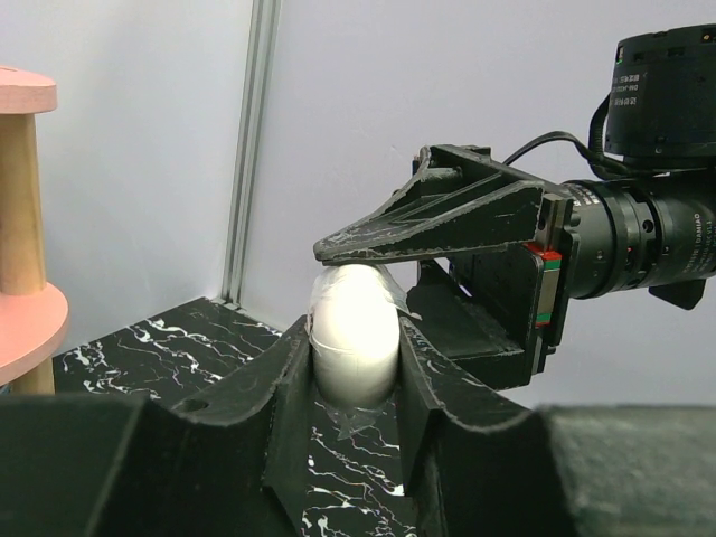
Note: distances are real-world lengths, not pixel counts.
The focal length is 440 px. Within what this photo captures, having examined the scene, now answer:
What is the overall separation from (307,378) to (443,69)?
60.8 centimetres

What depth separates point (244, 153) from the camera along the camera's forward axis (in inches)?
29.51

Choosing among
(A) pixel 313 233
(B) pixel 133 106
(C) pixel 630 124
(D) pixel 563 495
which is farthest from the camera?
(A) pixel 313 233

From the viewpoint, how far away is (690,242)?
0.650 feet

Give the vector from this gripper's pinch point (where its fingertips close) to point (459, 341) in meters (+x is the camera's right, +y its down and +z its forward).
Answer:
(0.042, 0.008, 0.026)

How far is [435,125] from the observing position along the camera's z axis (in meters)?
0.625

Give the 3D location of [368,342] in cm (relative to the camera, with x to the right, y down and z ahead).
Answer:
(0.2, 1.8, 11.5)

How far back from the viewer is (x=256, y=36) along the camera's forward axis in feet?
2.246

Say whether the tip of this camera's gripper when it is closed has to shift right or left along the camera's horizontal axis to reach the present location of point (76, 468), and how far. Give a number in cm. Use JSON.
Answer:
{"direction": "left", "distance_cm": 1.9}

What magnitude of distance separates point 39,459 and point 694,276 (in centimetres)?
26.4

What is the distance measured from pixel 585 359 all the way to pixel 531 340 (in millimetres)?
528

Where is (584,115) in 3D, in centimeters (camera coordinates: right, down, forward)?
(28.6, -19.9, 54.9)

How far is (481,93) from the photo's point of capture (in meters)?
0.591

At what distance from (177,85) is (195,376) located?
40.3 centimetres

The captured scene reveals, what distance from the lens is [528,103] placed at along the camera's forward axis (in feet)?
1.872

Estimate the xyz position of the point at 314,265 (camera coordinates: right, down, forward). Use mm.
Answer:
(-79, -12, 770)

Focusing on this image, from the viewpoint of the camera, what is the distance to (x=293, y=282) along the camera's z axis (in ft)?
2.611

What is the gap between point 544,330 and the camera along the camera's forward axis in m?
0.178

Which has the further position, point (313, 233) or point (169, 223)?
point (313, 233)

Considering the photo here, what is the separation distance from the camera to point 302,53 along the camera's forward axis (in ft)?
2.227

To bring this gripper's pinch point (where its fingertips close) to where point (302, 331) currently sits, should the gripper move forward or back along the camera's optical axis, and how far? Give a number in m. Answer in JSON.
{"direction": "back", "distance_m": 0.024}

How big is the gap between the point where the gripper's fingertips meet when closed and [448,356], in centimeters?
4.2

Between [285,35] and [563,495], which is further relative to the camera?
[285,35]

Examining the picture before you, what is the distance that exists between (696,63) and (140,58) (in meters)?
0.577

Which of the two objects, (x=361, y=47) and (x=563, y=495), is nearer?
(x=563, y=495)

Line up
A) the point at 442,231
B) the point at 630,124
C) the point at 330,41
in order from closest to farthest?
the point at 442,231
the point at 630,124
the point at 330,41

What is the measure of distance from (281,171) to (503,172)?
626 millimetres
